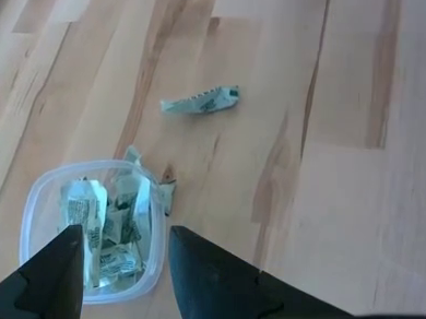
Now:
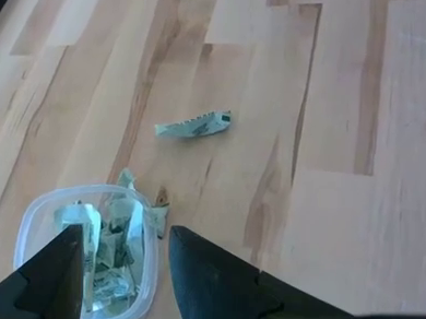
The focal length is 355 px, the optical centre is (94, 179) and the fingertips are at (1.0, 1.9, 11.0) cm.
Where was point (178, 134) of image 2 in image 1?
[185, 110]
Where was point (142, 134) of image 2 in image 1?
[148, 111]
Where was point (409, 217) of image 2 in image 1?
[421, 191]
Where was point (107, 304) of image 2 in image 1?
[114, 280]
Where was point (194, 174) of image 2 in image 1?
[202, 150]
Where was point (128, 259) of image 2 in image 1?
[135, 235]
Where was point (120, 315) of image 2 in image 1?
[127, 290]
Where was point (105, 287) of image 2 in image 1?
[112, 264]
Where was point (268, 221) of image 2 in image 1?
[276, 196]
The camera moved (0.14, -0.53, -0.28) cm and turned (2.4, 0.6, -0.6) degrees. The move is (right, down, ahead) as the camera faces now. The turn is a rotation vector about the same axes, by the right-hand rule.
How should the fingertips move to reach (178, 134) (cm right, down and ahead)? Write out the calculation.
Match in image 1: (185, 110)
Lens distortion: small
Without the rotation = (185, 110) rotated by (-2.4, -0.6, 0.6) degrees = (181, 126)
Shift in y = 126 - 134 = -8 px, too small to triangulate
Depth by eye ~ 27.3 cm
Right of the camera = (x - centre x) * depth / focal length = (178 - 94) * 27.3 / 355 = 6.5 cm
Down from the camera = (y - centre y) * depth / focal length = (134 - 179) * 27.3 / 355 = -3.5 cm
From the fingertips = (right, down, depth) - fingertips = (6.5, -3.5, 27.3) - (1.0, 1.9, 11.0) = (5.5, -5.4, 16.3) cm
Between the fingers? no
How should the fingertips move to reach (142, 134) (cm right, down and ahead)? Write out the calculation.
Match in image 1: (148, 111)
Lens distortion: small
Without the rotation = (148, 111) rotated by (-2.4, -0.6, 0.6) degrees = (144, 127)
Shift in y = 127 - 134 = -7 px, too small to triangulate
Depth by eye ~ 29.3 cm
Right of the camera = (x - centre x) * depth / focal length = (142 - 94) * 29.3 / 355 = 4.0 cm
Down from the camera = (y - centre y) * depth / focal length = (134 - 179) * 29.3 / 355 = -3.7 cm
From the fingertips = (right, down, depth) - fingertips = (4.0, -3.7, 29.3) - (1.0, 1.9, 11.0) = (3.0, -5.6, 18.3) cm
Between the fingers? no
